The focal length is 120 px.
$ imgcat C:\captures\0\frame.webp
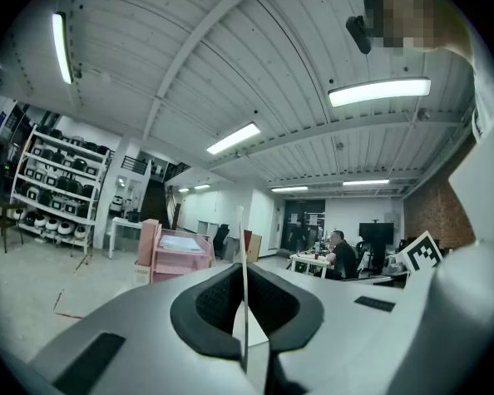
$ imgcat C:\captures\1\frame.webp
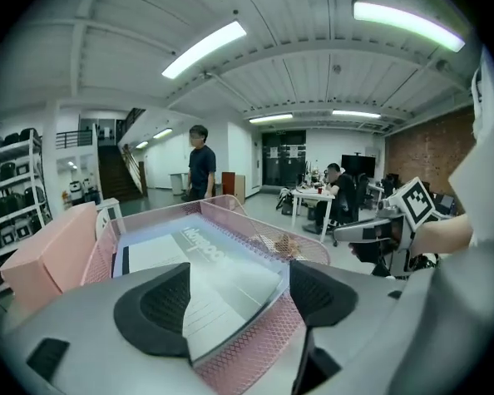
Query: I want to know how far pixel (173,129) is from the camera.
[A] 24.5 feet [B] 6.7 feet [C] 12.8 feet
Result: [C] 12.8 feet
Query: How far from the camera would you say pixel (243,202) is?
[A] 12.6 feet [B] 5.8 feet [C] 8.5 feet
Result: [A] 12.6 feet
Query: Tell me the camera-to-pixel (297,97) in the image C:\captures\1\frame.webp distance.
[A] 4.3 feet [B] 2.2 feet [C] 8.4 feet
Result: [C] 8.4 feet
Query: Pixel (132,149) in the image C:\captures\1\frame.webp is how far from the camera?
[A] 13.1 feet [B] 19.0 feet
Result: [A] 13.1 feet
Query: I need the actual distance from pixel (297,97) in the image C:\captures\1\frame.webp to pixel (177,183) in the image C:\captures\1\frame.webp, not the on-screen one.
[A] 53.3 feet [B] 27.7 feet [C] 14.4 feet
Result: [C] 14.4 feet
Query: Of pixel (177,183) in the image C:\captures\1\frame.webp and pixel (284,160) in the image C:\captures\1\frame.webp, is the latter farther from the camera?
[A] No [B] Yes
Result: [B] Yes
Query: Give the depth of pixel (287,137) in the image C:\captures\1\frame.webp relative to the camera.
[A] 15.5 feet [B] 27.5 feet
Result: [A] 15.5 feet
